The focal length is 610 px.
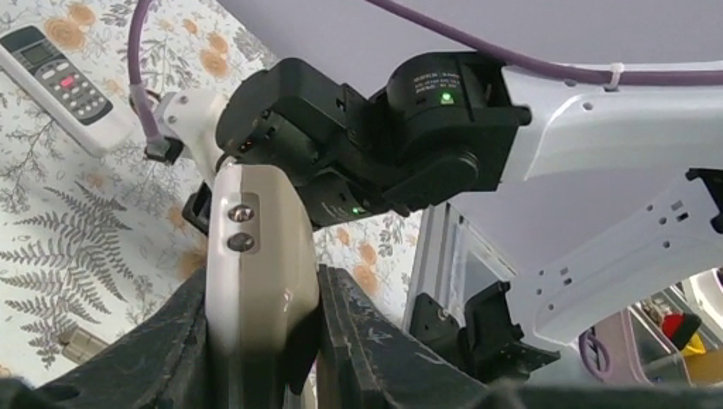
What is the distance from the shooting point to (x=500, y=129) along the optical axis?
1.134 ft

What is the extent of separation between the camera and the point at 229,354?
10.4cm

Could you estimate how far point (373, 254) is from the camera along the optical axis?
729 millimetres

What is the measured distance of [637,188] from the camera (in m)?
0.869

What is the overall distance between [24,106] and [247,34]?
355mm

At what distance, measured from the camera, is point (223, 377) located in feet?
0.347

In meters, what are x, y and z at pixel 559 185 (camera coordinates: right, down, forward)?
(0.272, -0.027, 0.886)

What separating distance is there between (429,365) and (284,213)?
45mm

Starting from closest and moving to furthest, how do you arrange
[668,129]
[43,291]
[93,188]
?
1. [668,129]
2. [43,291]
3. [93,188]

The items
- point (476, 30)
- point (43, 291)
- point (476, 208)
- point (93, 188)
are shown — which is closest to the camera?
point (43, 291)

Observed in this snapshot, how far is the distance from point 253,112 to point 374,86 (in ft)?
1.623

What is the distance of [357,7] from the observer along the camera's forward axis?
30.13 inches

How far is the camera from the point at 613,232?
517 mm

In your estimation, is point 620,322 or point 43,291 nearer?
point 43,291

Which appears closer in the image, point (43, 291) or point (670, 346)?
point (43, 291)

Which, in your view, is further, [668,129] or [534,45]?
[534,45]

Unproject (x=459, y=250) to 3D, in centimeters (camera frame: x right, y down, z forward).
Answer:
(13.4, 6.4, 87.8)

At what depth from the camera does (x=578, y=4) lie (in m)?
0.729

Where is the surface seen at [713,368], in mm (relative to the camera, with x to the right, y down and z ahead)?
(1729, 816, 3232)

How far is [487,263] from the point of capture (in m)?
0.921

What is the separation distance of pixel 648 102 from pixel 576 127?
0.138 ft

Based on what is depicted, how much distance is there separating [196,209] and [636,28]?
0.563 meters

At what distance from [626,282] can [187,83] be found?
0.460m
